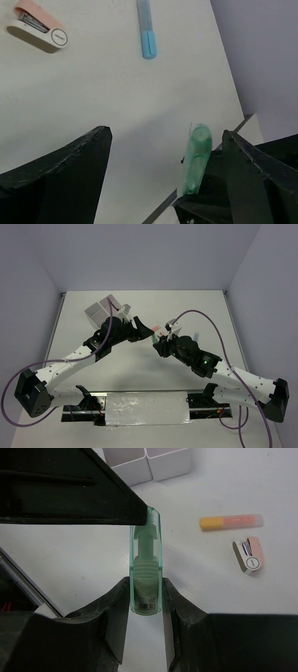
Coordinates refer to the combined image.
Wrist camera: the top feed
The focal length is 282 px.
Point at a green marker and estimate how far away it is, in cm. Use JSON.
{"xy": [198, 162], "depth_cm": 15.7}
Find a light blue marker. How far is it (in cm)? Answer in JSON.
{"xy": [146, 23], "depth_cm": 47.6}
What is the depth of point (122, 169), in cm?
41.3
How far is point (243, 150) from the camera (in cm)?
10.8
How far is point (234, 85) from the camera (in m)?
0.720
